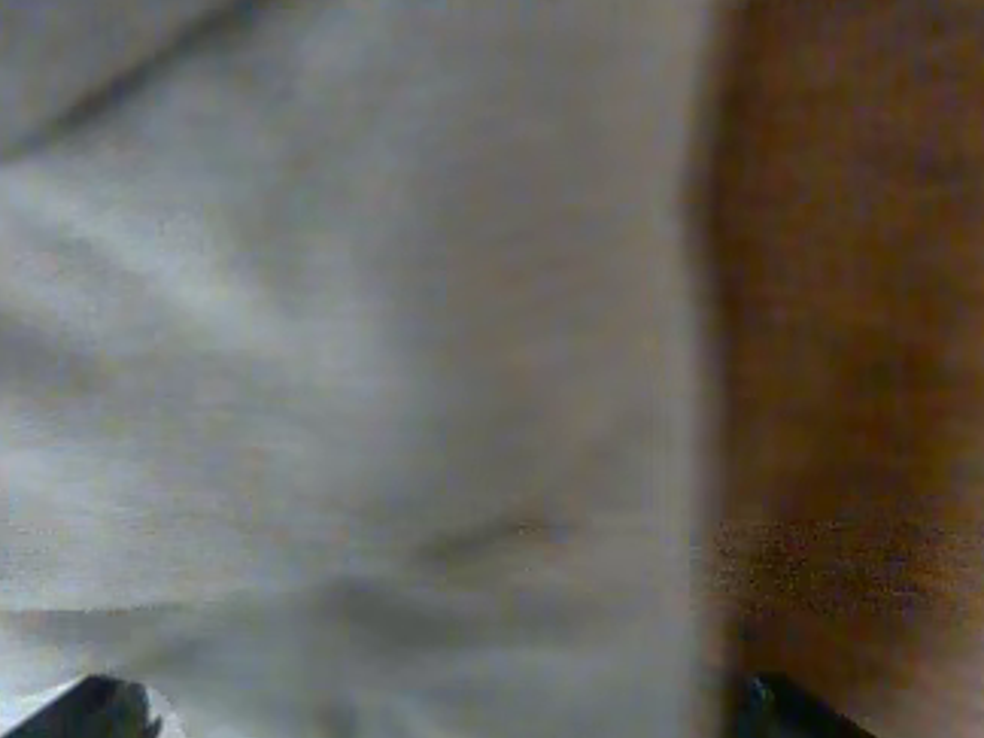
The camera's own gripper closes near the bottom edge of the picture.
[INFO] the cloth at [86, 259] distance (gripper tips): 68 mm.
